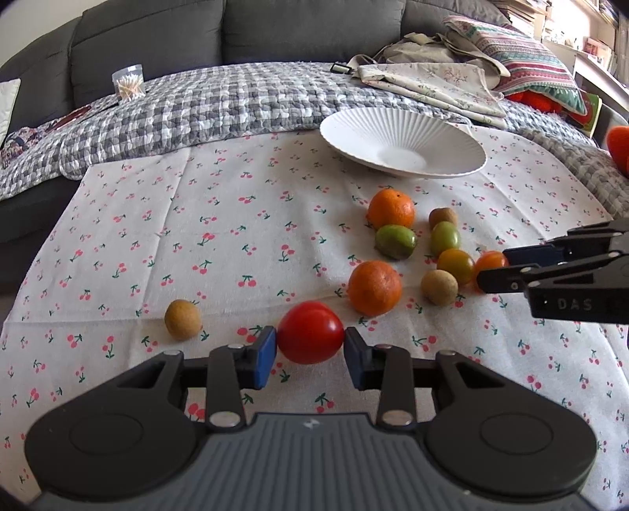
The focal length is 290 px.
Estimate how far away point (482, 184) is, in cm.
33.4
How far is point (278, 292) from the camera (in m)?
0.219
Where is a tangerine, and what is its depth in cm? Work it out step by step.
Position in the image: (374, 286)
Edge pixels: (374, 260), (374, 316)
Size in pixels = 316 - 260 = 56 px
Actual size: about 3.7 cm
Depth = focal length * actual size / size in pixels = 290 * 3.7 / 56 = 19.2 cm
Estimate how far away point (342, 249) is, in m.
0.247
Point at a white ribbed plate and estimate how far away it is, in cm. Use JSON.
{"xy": [398, 142], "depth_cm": 38.9}
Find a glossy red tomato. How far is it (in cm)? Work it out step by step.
Position in the image: (311, 332)
Edge pixels: (286, 357), (332, 311)
Size in pixels = sqrt((332 - 286)^2 + (357 - 311)^2) = 65 px
Actual size: about 3.5 cm
Depth = focal length * actual size / size in pixels = 290 * 3.5 / 65 = 15.6 cm
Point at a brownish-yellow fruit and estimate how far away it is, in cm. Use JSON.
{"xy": [182, 318], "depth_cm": 17.6}
